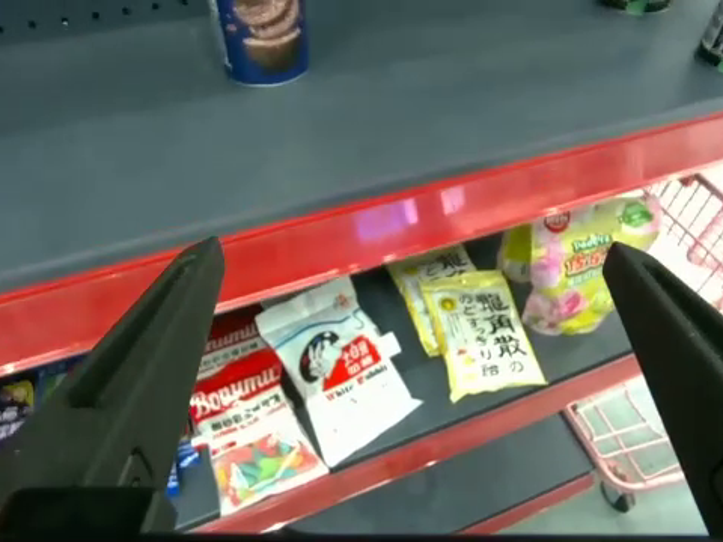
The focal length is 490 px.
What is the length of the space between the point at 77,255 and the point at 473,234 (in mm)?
220

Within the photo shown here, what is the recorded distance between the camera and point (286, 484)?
1.870 ft

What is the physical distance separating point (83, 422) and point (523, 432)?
3.448 ft

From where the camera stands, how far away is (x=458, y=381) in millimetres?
634

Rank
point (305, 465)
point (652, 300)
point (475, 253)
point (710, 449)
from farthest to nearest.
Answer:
point (475, 253), point (305, 465), point (652, 300), point (710, 449)

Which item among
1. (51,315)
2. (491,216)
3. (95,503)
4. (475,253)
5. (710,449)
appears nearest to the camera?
(95,503)

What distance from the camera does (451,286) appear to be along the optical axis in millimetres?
722

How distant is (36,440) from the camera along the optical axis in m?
0.073

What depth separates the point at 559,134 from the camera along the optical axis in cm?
30.7

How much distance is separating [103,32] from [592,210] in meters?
0.558

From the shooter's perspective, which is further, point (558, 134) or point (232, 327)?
point (232, 327)

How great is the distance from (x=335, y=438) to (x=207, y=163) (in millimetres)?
402

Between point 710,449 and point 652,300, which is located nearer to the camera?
point 710,449

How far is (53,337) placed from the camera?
0.254m

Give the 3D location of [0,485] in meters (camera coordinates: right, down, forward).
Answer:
(-0.048, 0.029, 0.066)

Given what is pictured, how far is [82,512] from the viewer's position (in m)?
0.063

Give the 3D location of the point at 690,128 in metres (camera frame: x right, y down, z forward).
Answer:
(0.224, -0.097, 0.325)

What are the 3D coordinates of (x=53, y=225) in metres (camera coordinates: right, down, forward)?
(-0.165, -0.024, 0.269)

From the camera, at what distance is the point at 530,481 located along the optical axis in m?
0.952

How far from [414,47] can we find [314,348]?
0.382 meters

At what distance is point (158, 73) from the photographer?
0.386 metres

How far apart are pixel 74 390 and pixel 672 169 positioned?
37.7 centimetres

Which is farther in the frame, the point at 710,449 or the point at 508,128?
the point at 508,128
